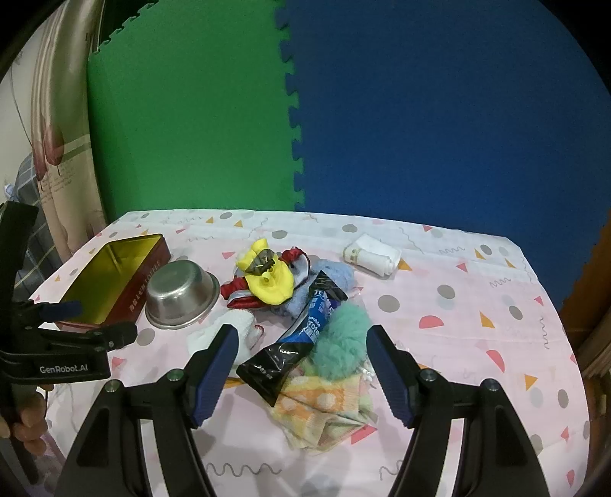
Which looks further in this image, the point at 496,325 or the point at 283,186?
the point at 283,186

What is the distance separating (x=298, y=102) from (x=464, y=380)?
1.744 feet

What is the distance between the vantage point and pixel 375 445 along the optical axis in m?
0.160

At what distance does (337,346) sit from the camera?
18.7 cm

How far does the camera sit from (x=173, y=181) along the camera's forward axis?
573 millimetres

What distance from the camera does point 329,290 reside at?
266mm

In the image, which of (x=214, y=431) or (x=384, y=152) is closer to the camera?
(x=214, y=431)

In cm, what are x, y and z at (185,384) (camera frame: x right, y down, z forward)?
(-4.2, 4.3, 6.9)

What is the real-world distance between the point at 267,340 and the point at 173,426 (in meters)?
0.222

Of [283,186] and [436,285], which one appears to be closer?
[436,285]

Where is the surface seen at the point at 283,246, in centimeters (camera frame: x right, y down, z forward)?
(-3.4, -3.2, 42.5)

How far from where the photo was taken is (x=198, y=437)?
0.166 m

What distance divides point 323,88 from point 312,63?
5.9cm

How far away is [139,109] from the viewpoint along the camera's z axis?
1.479 feet

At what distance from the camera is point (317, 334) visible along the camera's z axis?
0.705 feet

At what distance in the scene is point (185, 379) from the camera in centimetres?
7.1

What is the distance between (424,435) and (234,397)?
211mm
